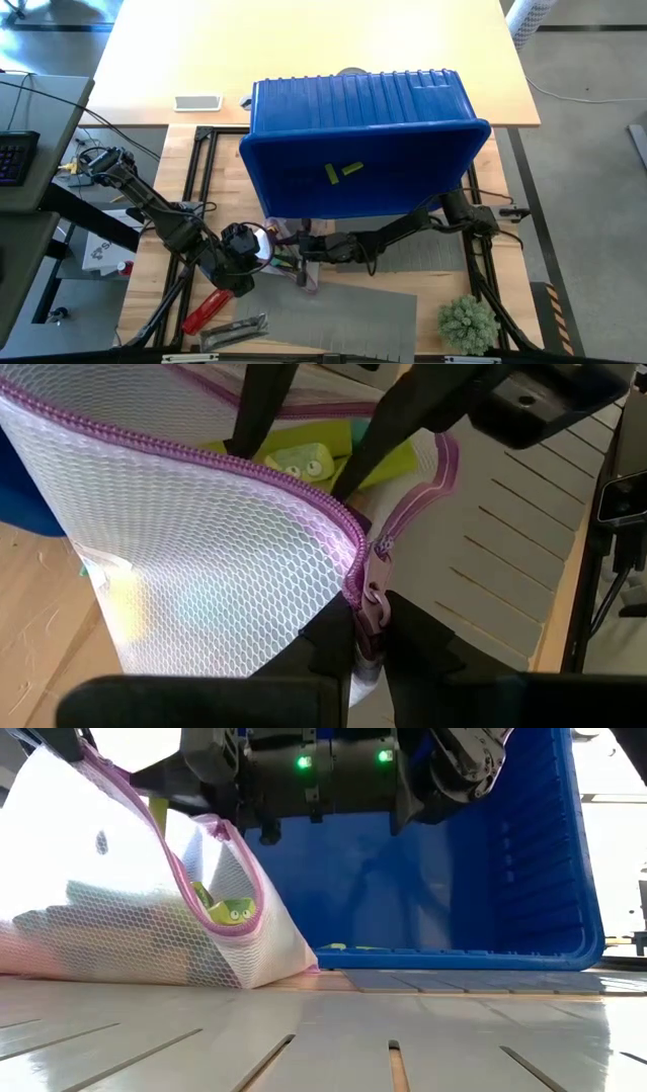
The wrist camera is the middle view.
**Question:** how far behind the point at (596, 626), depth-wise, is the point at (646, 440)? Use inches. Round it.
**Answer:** approx. 2 inches

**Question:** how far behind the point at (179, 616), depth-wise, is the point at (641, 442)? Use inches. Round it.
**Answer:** approx. 8 inches

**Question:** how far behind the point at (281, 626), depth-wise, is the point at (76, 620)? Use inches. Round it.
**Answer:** approx. 4 inches

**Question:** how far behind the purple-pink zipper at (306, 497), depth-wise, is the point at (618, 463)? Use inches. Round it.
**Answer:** approx. 9 inches

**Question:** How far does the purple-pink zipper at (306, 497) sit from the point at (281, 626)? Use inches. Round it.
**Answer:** approx. 2 inches

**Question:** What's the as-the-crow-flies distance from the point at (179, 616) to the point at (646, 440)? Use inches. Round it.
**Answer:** approx. 19 inches

